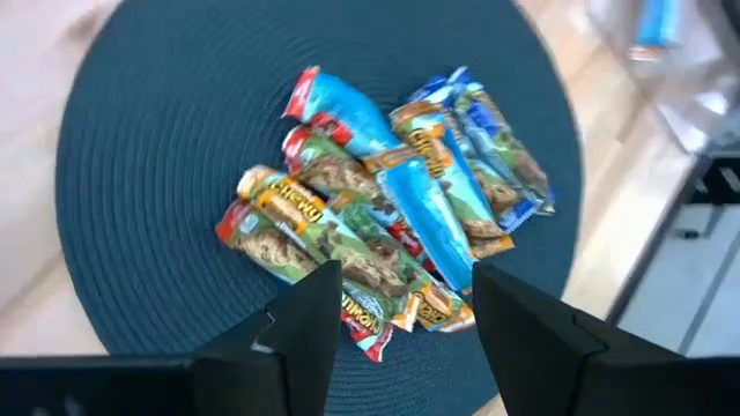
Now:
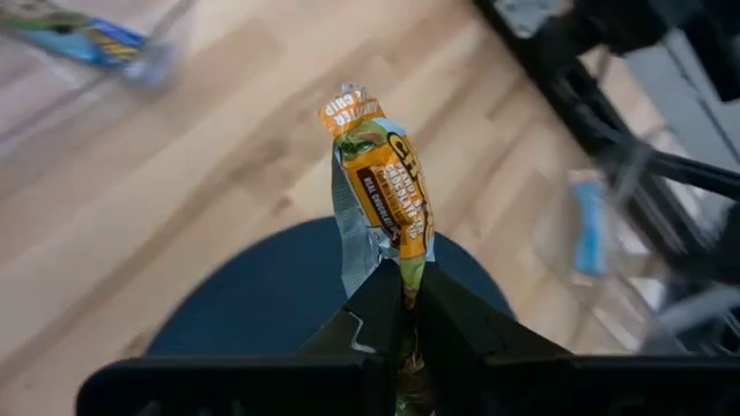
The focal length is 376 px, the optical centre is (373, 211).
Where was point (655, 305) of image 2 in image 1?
[721, 108]
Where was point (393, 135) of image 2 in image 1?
moved
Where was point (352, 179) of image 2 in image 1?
moved
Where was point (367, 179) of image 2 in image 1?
moved
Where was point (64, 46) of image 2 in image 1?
out of view
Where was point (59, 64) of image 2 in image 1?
out of view
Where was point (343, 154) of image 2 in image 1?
moved
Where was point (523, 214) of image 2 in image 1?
out of view
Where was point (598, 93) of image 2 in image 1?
out of view
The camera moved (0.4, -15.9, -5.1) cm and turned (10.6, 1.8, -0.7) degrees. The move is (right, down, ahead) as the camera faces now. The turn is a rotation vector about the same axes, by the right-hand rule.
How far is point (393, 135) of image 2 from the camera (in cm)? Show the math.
Match in image 1: it moved, so can't triangulate
Depth ≈ 8.8 cm
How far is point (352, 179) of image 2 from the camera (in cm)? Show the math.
Match in image 1: it moved, so can't triangulate
Depth ≈ 8.8 cm
